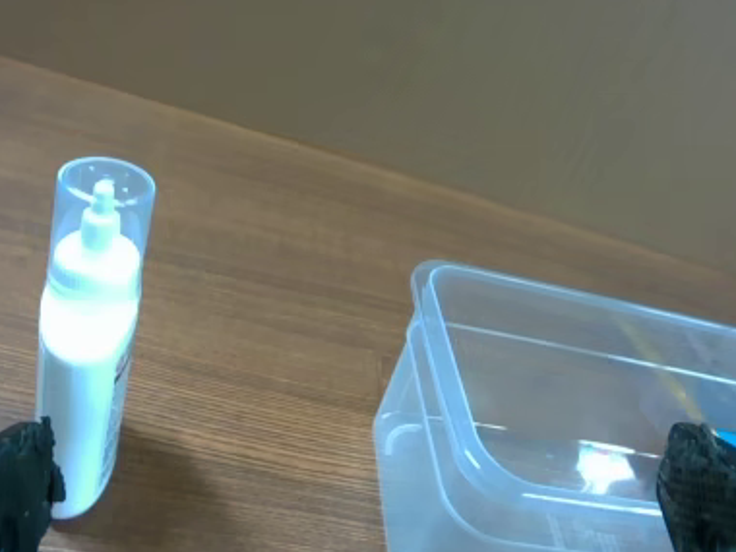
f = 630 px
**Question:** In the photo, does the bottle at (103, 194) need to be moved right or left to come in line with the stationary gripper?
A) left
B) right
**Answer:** B) right

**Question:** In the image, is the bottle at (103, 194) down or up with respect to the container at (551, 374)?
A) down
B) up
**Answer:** B) up

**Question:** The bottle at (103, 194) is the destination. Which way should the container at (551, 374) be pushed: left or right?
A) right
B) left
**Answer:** B) left

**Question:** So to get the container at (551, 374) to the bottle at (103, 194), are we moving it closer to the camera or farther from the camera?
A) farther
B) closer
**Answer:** B) closer

